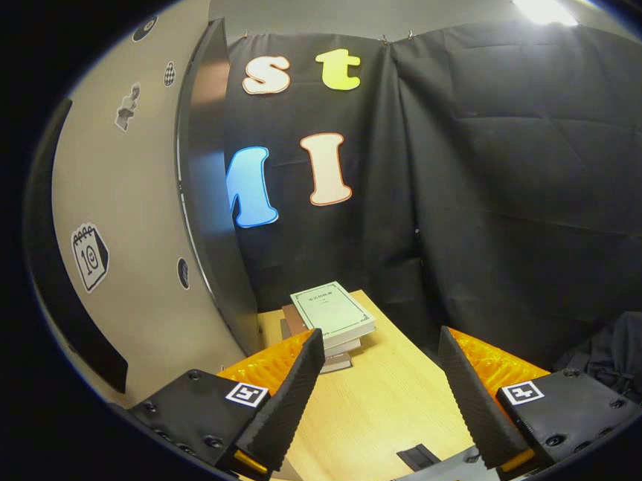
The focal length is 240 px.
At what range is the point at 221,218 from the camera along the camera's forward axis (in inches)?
20.21

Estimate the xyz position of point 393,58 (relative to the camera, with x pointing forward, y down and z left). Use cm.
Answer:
(71.5, -91.8, -24.9)

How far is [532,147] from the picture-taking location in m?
0.439

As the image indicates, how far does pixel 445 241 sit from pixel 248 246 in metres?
0.705

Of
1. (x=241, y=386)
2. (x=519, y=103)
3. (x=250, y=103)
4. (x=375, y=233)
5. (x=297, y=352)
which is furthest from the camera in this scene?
(x=375, y=233)

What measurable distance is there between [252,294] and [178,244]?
0.439 m

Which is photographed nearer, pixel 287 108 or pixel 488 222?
pixel 488 222

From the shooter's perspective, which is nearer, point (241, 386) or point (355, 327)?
point (241, 386)

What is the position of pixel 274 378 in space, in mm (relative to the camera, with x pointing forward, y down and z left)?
(93, 73, 26)

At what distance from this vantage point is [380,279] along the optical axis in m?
0.959

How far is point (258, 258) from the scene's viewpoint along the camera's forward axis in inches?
32.42

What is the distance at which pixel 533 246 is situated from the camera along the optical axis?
1.690 ft

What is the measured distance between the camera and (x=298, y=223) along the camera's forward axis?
0.858 meters

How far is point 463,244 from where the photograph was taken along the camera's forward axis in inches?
28.36

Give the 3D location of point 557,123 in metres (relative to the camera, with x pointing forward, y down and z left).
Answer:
(0.336, -0.404, -0.651)

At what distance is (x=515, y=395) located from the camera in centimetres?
4.6

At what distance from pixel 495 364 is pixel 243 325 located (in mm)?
495

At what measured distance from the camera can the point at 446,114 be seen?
0.641 meters

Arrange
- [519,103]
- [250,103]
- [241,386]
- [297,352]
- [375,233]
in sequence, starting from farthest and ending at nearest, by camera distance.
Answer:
[375,233], [250,103], [519,103], [297,352], [241,386]

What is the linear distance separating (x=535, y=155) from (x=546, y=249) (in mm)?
342

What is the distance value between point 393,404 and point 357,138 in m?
0.982

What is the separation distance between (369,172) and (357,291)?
1.723ft
